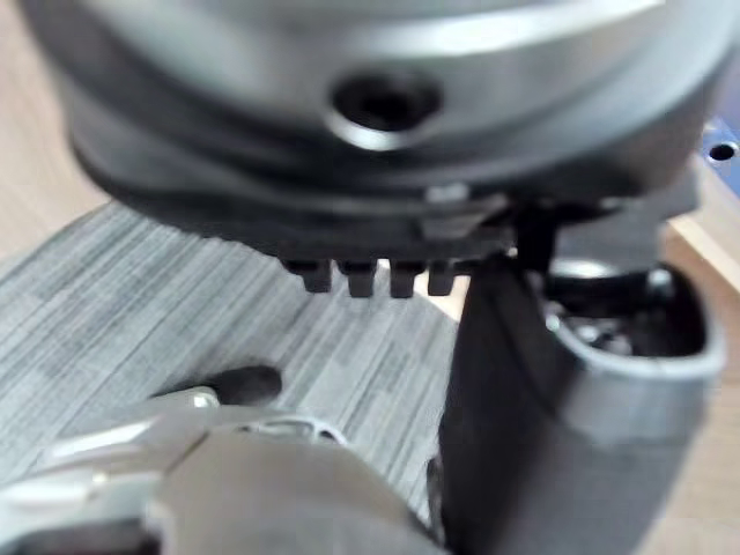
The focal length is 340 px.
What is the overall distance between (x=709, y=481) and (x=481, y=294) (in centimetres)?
64.9

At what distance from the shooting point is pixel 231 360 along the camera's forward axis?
1.832ft

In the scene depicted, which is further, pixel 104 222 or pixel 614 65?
pixel 104 222

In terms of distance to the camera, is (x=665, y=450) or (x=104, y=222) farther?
(x=104, y=222)

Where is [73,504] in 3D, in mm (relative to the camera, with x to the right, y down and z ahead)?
(-57, 37, 63)

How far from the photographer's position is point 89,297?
1.639ft

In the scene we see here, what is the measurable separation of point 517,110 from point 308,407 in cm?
60.4

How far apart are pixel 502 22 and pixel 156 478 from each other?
9.9 centimetres

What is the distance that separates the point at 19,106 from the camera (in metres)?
0.306

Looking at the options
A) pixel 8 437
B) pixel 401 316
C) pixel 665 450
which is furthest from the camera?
pixel 401 316

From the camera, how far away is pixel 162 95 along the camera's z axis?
0.045 metres

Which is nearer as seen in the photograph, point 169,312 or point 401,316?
point 169,312

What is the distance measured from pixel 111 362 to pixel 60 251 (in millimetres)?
180

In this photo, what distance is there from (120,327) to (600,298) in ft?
2.043

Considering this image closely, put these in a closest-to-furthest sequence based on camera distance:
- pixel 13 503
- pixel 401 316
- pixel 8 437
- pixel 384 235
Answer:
pixel 384 235, pixel 13 503, pixel 8 437, pixel 401 316

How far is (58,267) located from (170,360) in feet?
0.665

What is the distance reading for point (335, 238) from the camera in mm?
63

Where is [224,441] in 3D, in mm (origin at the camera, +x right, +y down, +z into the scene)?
(-36, 32, 78)

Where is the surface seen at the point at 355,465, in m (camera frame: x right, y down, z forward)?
(-0.007, 0.039, 0.083)

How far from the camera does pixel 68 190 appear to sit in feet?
1.425

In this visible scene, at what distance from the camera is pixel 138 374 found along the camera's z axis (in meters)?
0.503

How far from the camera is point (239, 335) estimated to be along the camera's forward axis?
571mm

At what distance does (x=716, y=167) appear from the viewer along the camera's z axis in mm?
379
